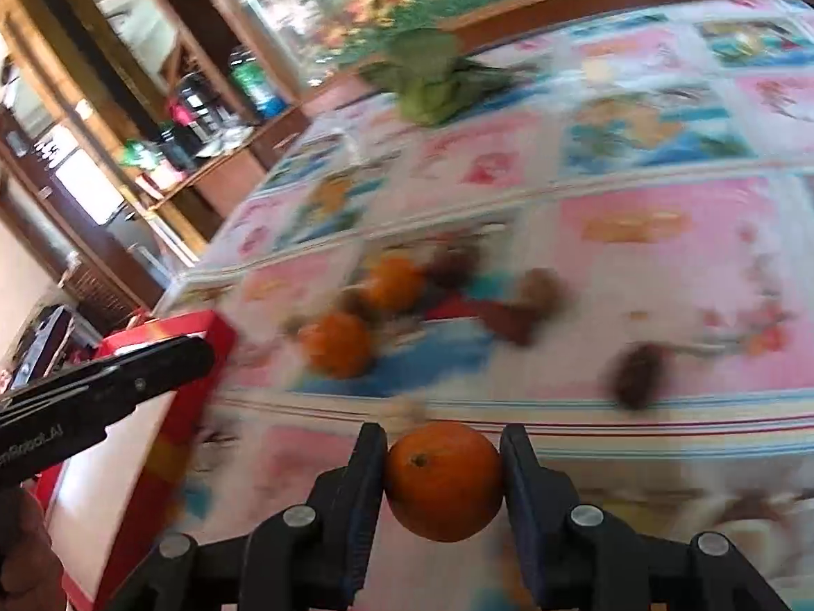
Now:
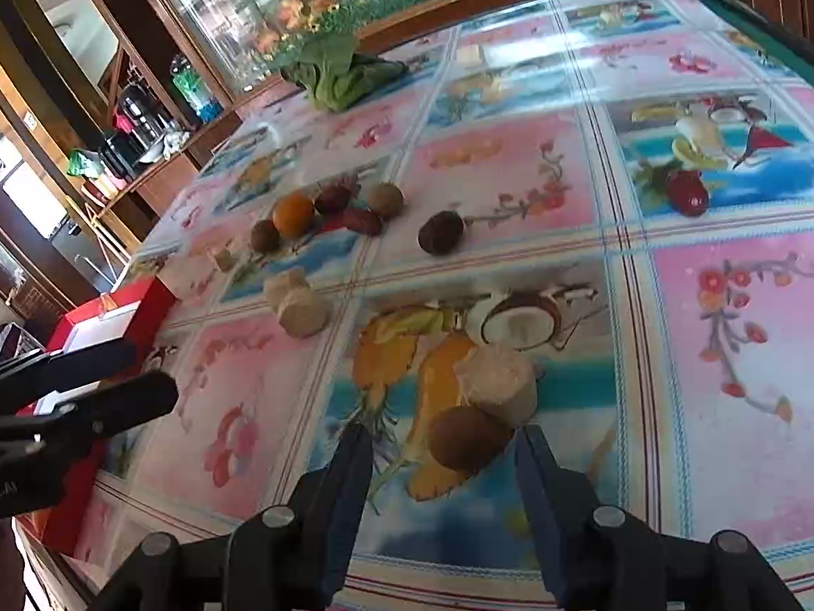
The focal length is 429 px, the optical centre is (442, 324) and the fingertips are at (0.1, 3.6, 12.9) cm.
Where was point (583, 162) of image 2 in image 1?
[799, 272]
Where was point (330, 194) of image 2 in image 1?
[444, 262]
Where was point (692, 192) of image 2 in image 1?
out of view
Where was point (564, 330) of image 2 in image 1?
[798, 559]
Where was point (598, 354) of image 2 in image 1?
out of view
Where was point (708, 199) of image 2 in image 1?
out of view
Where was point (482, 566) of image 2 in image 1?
out of view
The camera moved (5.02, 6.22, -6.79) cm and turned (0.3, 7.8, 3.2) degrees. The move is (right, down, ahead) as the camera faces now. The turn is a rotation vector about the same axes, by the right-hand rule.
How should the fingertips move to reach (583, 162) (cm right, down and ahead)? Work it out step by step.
In image 1: (799, 272)
Lens distortion: too large to triangulate
Estimated depth ≈ 22.0 cm
Right of the camera ≈ 7.9 cm
Down from the camera ≈ -9.1 cm
Offset = (right, down, depth) - fingertips = (7.9, -9.1, 22.0) - (0.1, 3.6, 12.9) = (7.8, -12.7, 9.1) cm
Between the fingers? no
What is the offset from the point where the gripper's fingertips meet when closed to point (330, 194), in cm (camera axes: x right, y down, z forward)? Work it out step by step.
In image 1: (444, 262)
Lens distortion: too large to triangulate
Estimated depth ≈ 28.5 cm
Right of the camera ≈ -7.9 cm
Down from the camera ≈ -9.2 cm
Offset = (right, down, depth) - fingertips = (-7.9, -9.2, 28.5) - (0.1, 3.6, 12.9) = (-8.0, -12.8, 15.6) cm
Between the fingers? no
